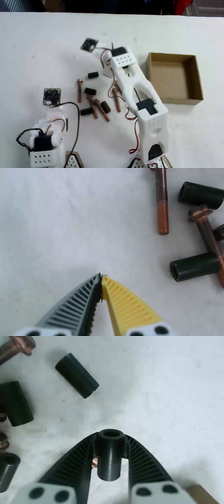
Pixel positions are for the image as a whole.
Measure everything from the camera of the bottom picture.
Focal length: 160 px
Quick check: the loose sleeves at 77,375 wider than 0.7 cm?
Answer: yes
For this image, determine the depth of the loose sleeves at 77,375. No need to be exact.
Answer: 13 cm
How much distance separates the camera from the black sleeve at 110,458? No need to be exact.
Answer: 12 cm
